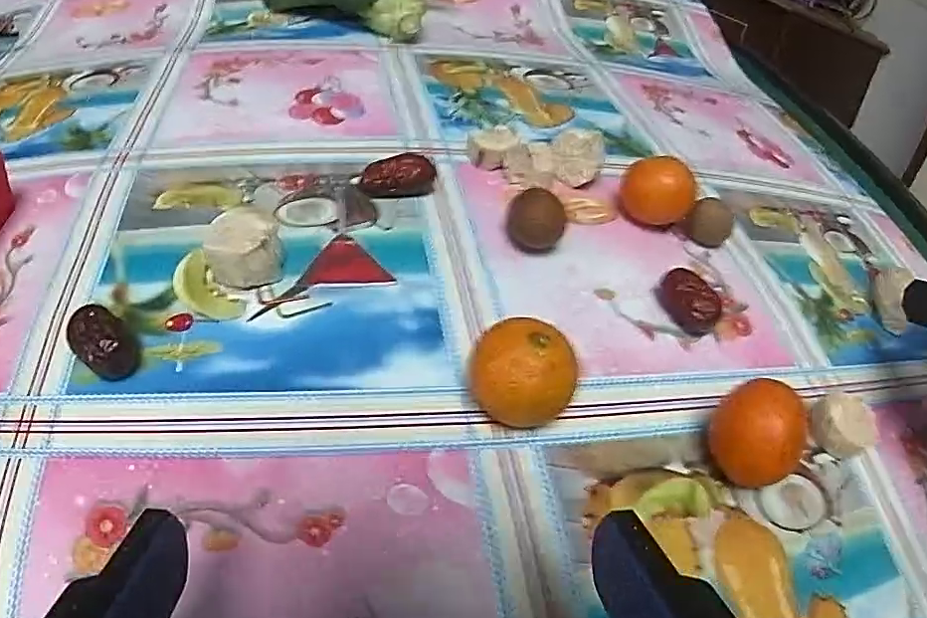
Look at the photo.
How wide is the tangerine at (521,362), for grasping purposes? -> 3 cm
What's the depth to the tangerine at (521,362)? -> 16 cm
